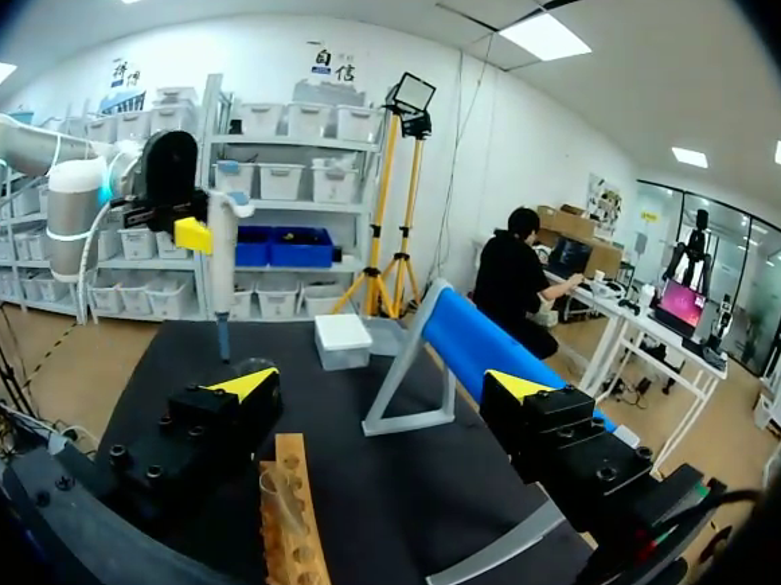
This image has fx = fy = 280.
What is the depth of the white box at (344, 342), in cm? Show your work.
Actual size: about 11.4 cm
Endpoints: (316, 342), (371, 342)
Size in the image = 371 - 316 = 55 px
Depth = focal length * actual size / size in the image = 280 * 11.4 / 55 = 58.0 cm
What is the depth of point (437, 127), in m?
2.291
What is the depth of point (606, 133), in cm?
289.2
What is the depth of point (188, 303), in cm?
175.6
